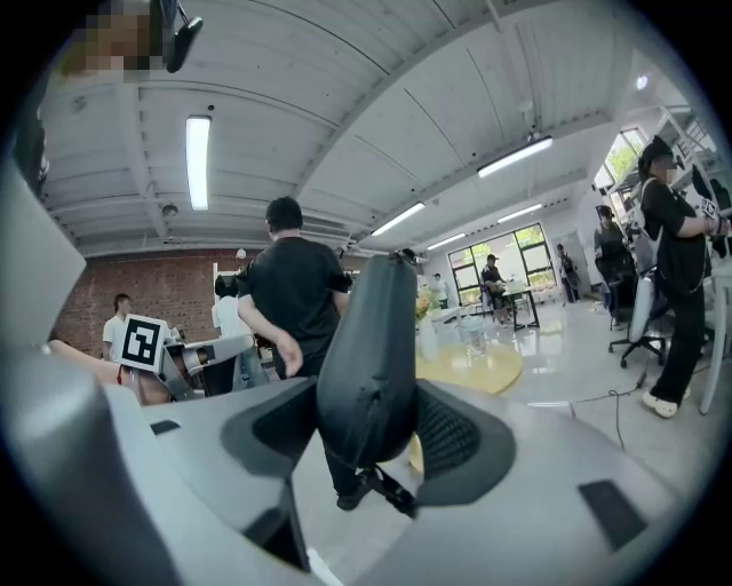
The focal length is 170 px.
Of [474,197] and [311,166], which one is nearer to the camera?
[311,166]

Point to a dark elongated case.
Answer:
[372,343]

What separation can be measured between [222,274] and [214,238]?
1055 millimetres

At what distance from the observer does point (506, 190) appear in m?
2.996

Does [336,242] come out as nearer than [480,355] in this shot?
No

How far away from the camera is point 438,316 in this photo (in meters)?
1.760

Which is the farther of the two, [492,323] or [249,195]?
[492,323]

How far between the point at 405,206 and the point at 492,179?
188.0 cm

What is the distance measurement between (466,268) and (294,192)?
5.512 m

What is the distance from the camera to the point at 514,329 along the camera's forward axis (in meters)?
2.911

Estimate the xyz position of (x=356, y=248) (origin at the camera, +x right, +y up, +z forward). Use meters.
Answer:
(-0.326, 1.140, 4.208)

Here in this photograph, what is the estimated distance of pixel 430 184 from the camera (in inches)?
108.38

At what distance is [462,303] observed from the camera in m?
5.673

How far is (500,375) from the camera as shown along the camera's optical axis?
1.382 feet

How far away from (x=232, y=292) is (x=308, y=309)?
2019mm

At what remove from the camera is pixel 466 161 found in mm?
2178

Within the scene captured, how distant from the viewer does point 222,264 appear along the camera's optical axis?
2.525 metres

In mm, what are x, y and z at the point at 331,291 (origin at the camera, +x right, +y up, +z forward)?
(-177, 16, 788)
